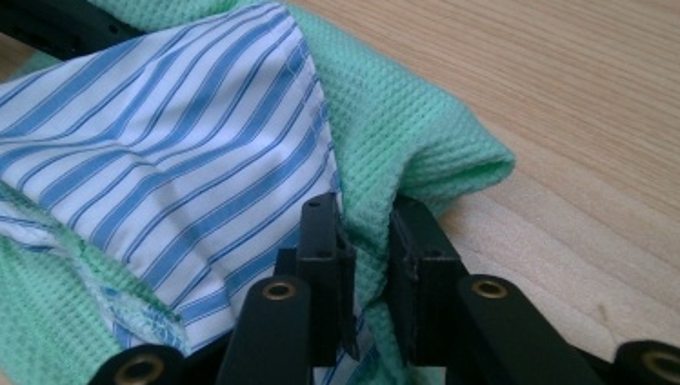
- What's nearer the camera in this picture, the point at (211, 286) or the point at (335, 55)? Answer in a sentence.
- I'd say the point at (211, 286).
- Can you tell if the point at (70, 122) is closer to the camera than the point at (237, 266)? Return a boolean.
- false
- Can you tell if the point at (250, 146) is more than 19 cm away from the camera? Return a boolean.
- false
- Give me the depth of the point at (431, 284). Round it. Tell me briefly.
- 7 cm or so.
- camera to the point at (326, 244) distance pls
Round it. Answer in a sentence.
- It's about 7 cm away.
- Give me the direct distance from the point at (250, 146) to the point at (237, 266). Round it. Tell me briefly.
- About 3 cm.
- Any idea how far the point at (211, 286) is from the point at (70, 122)? Round it. Answer in a sentence.
- It's about 6 cm.
